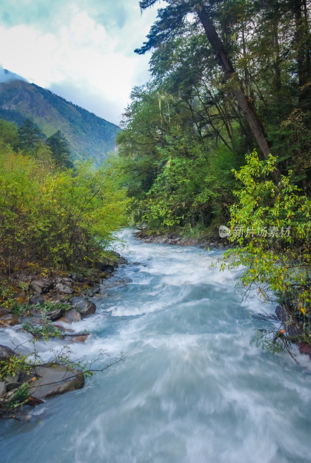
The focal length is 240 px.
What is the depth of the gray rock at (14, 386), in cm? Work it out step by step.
Opposite edges: (6, 389), (20, 384)
Real span ≈ 20.6 cm
Span in pixels = sqrt((20 - 6)^2 + (389 - 384)^2) = 15 px
Depth = focal length * real span / span in pixels = 240 * 20.6 / 15 = 329.6 cm
